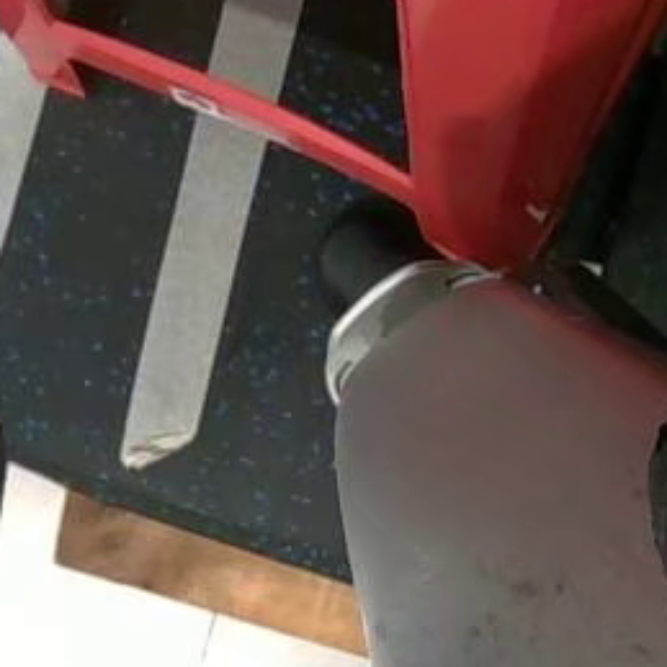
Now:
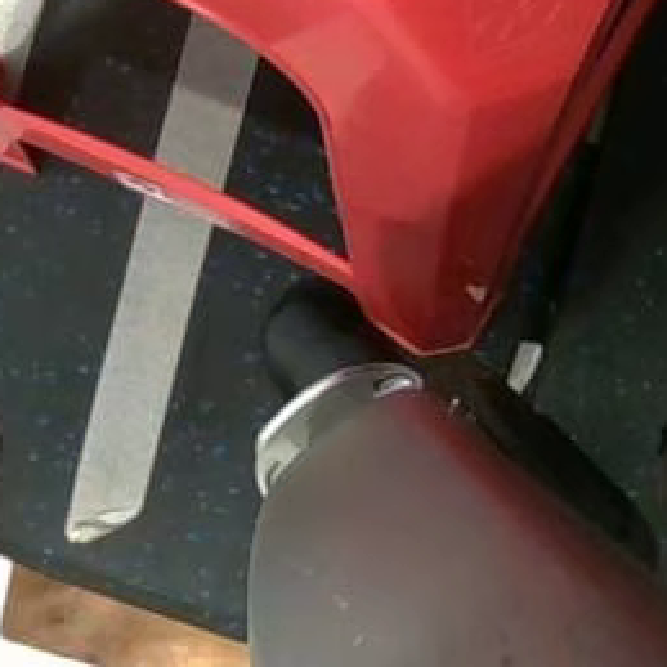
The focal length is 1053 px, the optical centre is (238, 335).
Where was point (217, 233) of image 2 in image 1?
[271, 152]
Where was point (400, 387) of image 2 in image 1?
[474, 281]
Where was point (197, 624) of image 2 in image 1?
[251, 549]
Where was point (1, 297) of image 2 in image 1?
[53, 223]
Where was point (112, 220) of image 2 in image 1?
[163, 142]
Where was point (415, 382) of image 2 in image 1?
[490, 276]
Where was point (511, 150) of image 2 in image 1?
[598, 29]
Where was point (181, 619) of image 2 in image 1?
[236, 544]
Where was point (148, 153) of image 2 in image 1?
[201, 68]
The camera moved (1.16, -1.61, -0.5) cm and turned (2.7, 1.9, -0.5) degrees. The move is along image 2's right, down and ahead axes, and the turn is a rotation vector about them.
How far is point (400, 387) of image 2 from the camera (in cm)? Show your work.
In image 1: (474, 281)
Lens distortion: small
Without the rotation = (474, 281) rotated by (-2.7, -1.9, 0.5) degrees = (438, 333)
Shift in y = 333 - 387 = -54 px
Pixels from centre = 333 - 335 = -2 px
Depth = (focal length · move down - pixels from centre · move ahead) / shift = (1053 · (-1.61) - (-2) · (-0.5)) / (-54) = (-1695.33 - 1) / (-54) = -1696.33 / (-54) = 31.4 cm
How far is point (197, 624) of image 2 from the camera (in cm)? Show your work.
In image 1: (251, 549)
Lens distortion: small
Without the rotation = (251, 549) rotated by (-2.7, -1.9, 0.5) degrees = (214, 601)
Shift in y = 601 - 624 = -23 px
Pixels from centre = 601 - 335 = 266 px
Depth = (focal length · move down - pixels from centre · move ahead) / shift = (1053 · (-1.61) - 266 · (-0.5)) / (-23) = (-1695.33 - (-133)) / (-23) = -1562.33 / (-23) = 67.9 cm
